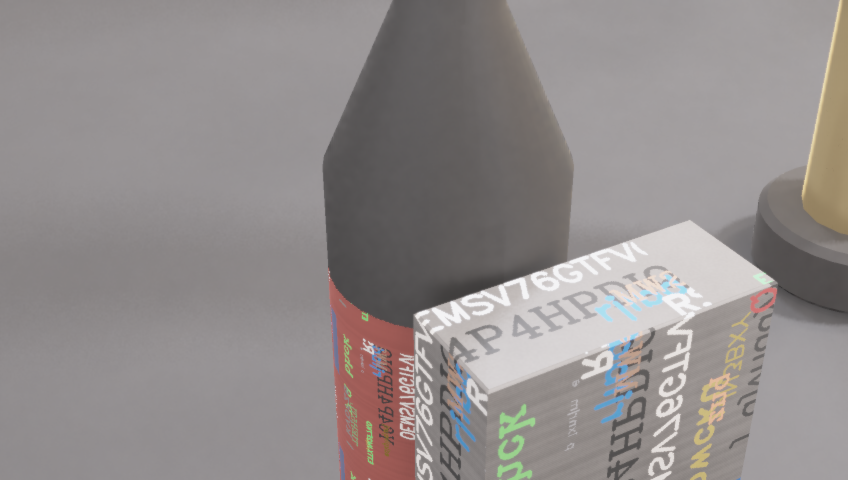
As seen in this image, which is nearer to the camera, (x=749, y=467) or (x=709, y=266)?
(x=709, y=266)

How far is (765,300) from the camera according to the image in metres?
0.34

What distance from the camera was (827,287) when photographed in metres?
0.60

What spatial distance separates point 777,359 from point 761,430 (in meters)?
0.05

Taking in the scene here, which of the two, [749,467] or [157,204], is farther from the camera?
[157,204]

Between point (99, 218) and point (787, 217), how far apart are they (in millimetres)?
378

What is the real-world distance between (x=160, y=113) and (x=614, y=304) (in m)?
0.53

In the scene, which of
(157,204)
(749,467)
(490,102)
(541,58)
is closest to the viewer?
(490,102)

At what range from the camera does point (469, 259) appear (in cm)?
34.0

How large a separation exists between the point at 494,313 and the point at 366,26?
616 millimetres

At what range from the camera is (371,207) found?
33.9 cm

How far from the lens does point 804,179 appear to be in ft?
2.14

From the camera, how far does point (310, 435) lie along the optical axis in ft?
1.76

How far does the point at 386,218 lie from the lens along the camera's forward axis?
1.107ft

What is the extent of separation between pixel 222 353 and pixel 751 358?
0.991 feet

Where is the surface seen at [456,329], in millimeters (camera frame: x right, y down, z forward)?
(9, 24, 324)

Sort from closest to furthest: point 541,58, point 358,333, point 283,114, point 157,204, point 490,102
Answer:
point 490,102 → point 358,333 → point 157,204 → point 283,114 → point 541,58

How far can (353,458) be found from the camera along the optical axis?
40.3 centimetres

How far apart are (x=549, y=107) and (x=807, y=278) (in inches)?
11.98

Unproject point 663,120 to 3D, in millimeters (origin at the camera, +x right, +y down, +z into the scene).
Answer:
(156, -78, 785)

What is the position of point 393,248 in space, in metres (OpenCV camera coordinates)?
(-0.009, 0.002, 0.341)

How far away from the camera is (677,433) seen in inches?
13.92

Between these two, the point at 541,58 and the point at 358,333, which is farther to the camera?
the point at 541,58
